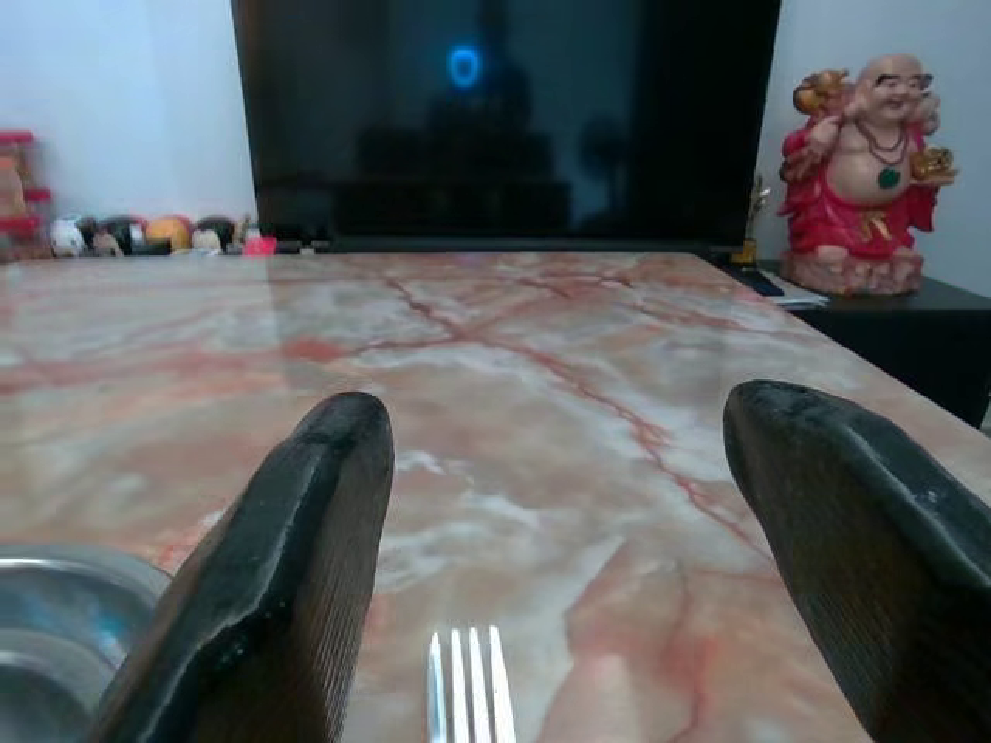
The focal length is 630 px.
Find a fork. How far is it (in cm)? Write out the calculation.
Pixel: (477, 701)
Edge pixels: (428, 684), (508, 684)
Span in the image = 508 - 428 = 80 px
Real span ≈ 2.5 cm
Distance = focal length * real span / span in the image = 630 * 2.5 / 80 = 19.7 cm
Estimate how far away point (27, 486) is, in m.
0.307
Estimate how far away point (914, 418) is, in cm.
37.7
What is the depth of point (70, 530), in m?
0.273
